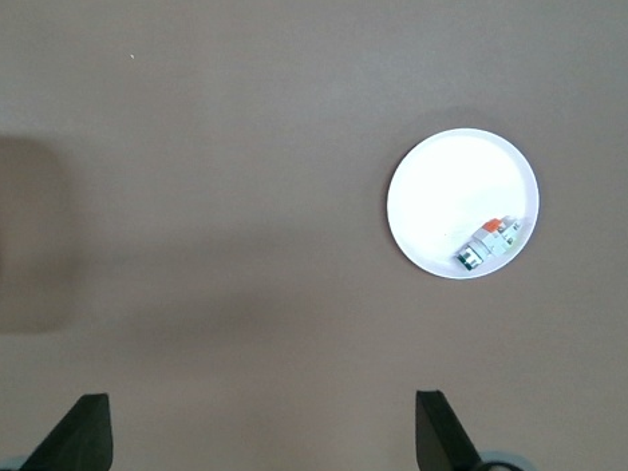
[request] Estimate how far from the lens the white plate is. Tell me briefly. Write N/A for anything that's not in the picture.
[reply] Roughly 0.644 m.
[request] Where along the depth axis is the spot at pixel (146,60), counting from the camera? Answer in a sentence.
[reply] It's roughly 0.616 m from the lens.
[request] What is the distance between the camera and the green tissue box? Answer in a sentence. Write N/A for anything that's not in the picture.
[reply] N/A
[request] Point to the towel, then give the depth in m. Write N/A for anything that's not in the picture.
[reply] N/A
